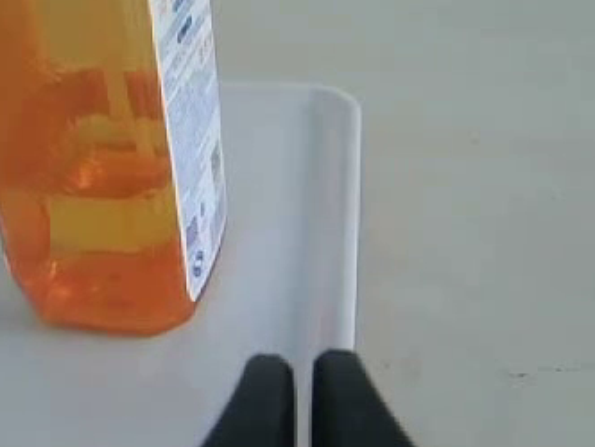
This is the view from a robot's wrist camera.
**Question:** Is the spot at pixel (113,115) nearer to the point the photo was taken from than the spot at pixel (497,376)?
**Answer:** Yes

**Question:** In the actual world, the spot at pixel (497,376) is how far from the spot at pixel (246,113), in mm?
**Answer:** 216

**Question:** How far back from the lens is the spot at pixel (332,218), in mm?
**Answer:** 416

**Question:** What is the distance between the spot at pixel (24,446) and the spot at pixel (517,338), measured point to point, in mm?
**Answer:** 190

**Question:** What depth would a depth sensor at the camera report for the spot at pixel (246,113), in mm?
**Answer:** 487

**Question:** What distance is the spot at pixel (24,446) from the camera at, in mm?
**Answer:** 323

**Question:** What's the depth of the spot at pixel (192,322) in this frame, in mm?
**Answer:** 368

